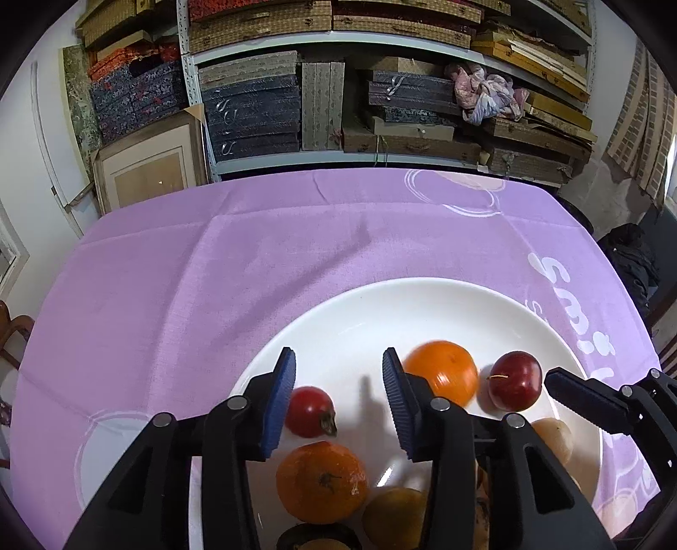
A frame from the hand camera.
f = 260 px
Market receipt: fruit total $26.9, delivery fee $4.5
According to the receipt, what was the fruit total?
$26.9
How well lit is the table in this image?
Bright and evenly lit
Next, the distance between the point seen at (x=309, y=411) and the white plate seen at (x=381, y=309). Use cm. Answer in a sentence.
The actual distance between the point seen at (x=309, y=411) and the white plate seen at (x=381, y=309) is close to 8.2 cm.
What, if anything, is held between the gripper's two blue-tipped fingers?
The fingers are open and don't appear to be holding anything.
How much distance separates the camera from point (x=243, y=196), in cm? Answer in a sentence.
In this image, the depth of point (x=243, y=196) is roughly 33.0 cm.
Tell me: the white plate seen at (x=381, y=309) or the purple tablecloth seen at (x=212, y=262), which is nearer the camera? Answer in a sentence.
The nearer to the camera, of the white plate seen at (x=381, y=309) and the purple tablecloth seen at (x=212, y=262), is the white plate.
Need the farther of the point seen at (x=309, y=411) and point (x=129, y=272) from the camera. Answer in a sentence.
Between the point seen at (x=309, y=411) and point (x=129, y=272), the object deeper in the scene is point (x=129, y=272).
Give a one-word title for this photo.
Produce
